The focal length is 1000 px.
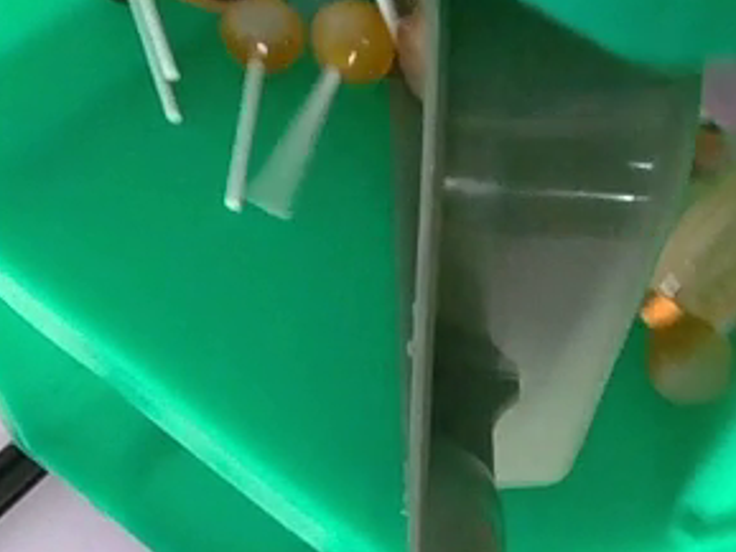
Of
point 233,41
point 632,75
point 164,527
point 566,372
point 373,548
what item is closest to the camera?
point 632,75

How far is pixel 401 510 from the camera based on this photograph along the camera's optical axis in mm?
150

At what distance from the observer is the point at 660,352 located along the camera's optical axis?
15.8 cm

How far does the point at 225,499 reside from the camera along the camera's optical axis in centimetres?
27.5

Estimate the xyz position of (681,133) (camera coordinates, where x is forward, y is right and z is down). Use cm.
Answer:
(8.2, 2.6, -1.2)

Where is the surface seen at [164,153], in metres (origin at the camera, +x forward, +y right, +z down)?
(0.190, -0.037, -0.022)

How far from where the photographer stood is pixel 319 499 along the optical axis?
151 mm

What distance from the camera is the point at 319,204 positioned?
0.603 feet

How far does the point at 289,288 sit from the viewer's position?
0.568ft

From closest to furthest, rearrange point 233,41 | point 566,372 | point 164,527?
point 566,372
point 233,41
point 164,527

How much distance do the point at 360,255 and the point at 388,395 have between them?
28 millimetres

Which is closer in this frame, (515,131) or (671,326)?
(515,131)

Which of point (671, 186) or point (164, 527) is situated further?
point (164, 527)

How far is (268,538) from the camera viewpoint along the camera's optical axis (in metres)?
0.271

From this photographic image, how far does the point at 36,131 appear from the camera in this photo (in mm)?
194

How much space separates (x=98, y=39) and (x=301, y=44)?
1.64 inches

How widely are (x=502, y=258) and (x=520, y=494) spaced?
0.073 metres

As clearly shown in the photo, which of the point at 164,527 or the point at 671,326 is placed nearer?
the point at 671,326

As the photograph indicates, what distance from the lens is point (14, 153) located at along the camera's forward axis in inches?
7.53

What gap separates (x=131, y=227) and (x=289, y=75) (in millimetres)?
44

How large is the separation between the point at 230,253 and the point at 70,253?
0.091 ft

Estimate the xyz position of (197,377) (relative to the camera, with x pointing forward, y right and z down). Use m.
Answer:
(0.163, -0.027, 0.017)

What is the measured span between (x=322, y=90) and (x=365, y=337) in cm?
5.3
